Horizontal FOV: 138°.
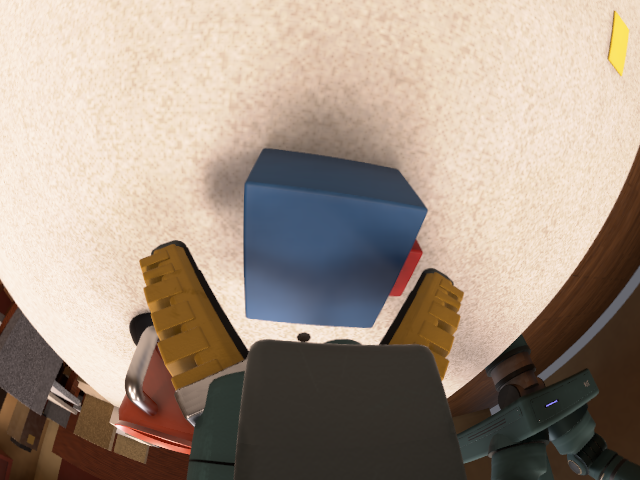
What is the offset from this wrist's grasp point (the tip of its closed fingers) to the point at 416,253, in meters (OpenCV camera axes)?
(0.063, -0.011, 0.019)

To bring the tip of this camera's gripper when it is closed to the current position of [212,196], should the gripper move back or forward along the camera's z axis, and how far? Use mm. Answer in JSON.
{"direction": "forward", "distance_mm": 46}

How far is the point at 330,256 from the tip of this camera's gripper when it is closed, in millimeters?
19

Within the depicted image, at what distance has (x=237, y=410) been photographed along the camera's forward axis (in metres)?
0.049

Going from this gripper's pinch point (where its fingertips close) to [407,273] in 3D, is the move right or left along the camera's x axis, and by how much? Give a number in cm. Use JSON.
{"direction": "right", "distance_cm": 6.1}

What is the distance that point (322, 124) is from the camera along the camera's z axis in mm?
150

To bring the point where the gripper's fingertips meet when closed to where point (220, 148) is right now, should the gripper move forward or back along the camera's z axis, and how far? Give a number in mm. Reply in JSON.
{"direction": "forward", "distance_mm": 26}

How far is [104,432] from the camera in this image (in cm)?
126.0

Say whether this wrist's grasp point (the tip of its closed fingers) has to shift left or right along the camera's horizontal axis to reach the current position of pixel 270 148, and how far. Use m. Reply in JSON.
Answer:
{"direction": "left", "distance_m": 0.024}

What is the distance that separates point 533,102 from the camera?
0.133 m

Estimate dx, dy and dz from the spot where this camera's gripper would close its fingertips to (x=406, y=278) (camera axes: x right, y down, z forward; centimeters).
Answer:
(6.1, 0.5, 3.0)

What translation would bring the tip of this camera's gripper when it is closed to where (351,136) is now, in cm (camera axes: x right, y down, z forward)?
(2.6, -8.3, 2.6)

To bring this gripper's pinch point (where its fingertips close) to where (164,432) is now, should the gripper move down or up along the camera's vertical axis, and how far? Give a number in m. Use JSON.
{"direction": "down", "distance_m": 0.160}

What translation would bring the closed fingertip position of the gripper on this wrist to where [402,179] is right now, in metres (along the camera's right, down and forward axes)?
(0.056, -0.055, 0.023)

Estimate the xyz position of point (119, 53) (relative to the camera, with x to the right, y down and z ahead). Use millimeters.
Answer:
(-130, -121, 106)

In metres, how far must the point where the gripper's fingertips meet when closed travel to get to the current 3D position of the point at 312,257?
0.015

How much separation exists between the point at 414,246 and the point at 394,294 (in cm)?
3.7

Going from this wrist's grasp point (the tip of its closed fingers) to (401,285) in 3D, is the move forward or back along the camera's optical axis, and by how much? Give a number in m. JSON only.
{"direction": "forward", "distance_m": 0.034}
